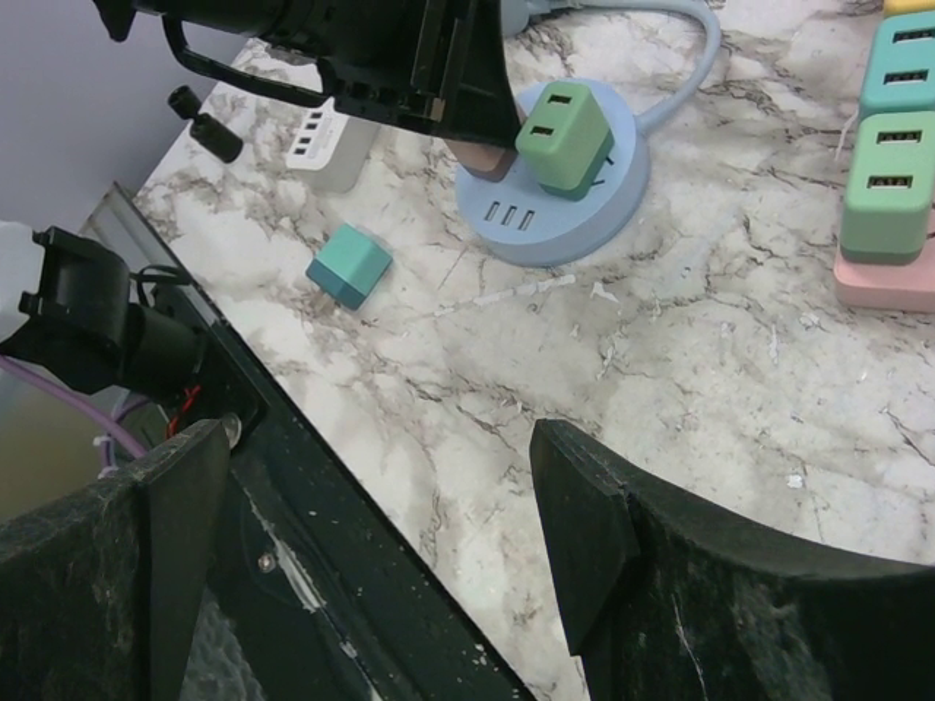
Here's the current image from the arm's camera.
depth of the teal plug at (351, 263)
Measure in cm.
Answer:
about 41.6 centimeters
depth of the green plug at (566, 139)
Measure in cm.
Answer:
about 30.3 centimeters
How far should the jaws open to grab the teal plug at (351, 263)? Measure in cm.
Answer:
about 4.4 centimeters
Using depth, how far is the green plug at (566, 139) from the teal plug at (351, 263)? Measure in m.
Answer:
about 0.166 meters
